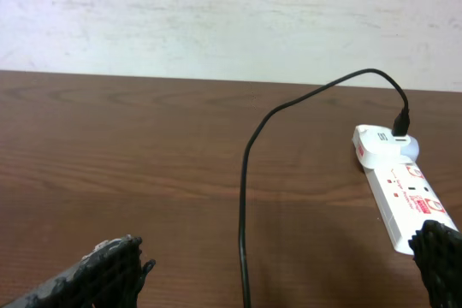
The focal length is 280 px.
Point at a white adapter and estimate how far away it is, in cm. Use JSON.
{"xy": [406, 199], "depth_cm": 28.4}
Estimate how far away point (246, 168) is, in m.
0.37
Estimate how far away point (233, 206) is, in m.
0.31
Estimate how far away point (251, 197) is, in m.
0.33
